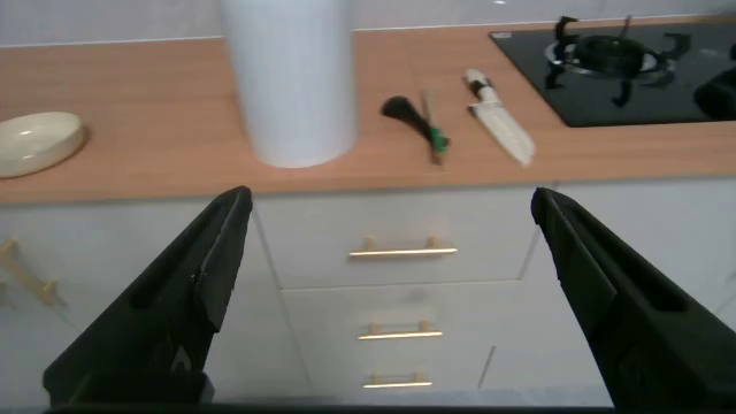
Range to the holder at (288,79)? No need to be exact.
34 cm
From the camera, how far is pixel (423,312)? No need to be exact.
58 cm
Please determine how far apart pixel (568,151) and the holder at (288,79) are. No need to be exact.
31 cm
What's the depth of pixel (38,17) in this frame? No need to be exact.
75 cm
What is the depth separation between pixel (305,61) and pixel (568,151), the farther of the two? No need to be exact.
8 cm
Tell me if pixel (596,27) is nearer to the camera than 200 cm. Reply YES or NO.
YES
